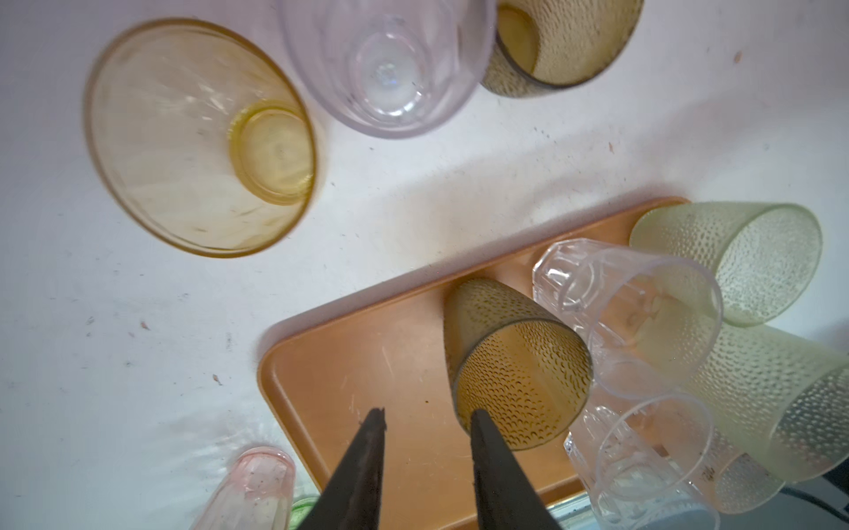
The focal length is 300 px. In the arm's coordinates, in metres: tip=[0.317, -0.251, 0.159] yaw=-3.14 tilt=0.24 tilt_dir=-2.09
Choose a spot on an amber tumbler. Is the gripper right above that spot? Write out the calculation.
Amber tumbler: at (491, 330)
Going straight down, the gripper lands at: (400, 278)
Offset right in the image ≈ 0.040 m
Offset up in the image ≈ 0.004 m
Image right, in the arm's axes = (cos(yaw), sin(yaw)) = (cos(-3.14), sin(-3.14)) = (-1.000, -0.002)
Image up, in the arm's axes = (-sin(yaw), cos(yaw)) = (0.002, -1.000)
Move = offset right × image right + offset up × image up = 0.040 × (-1.000, -0.002) + 0.004 × (0.002, -1.000) = (-0.040, -0.004) m
New position = tip + move = (0.317, -0.251) + (-0.040, -0.004) = (0.277, -0.255) m
Length of the move = √((-0.040)² + (-0.004)²) = 0.040 m
Lined up (within 0.02 m)? 0.040 ≥ 0.02, so no
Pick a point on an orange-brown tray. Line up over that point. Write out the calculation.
Orange-brown tray: at (369, 359)
Going straight down, the gripper lands at: (400, 278)
Offset right in the image ≈ -0.028 m
Offset up in the image ≈ -0.067 m
Image right, in the arm's axes = (cos(yaw), sin(yaw)) = (cos(-3.14), sin(-3.14)) = (-1.000, -0.002)
Image up, in the arm's axes = (-sin(yaw), cos(yaw)) = (0.002, -1.000)
Move = offset right × image right + offset up × image up = -0.028 × (-1.000, -0.002) + (-0.067) × (0.002, -1.000) = (0.028, 0.067) m
New position = tip + move = (0.317, -0.251) + (0.028, 0.067) = (0.345, -0.184) m
Length of the move = √(0.028² + 0.067²) = 0.073 m
Already lined up (within 0.02 m)? 0.073 ≥ 0.02, so no
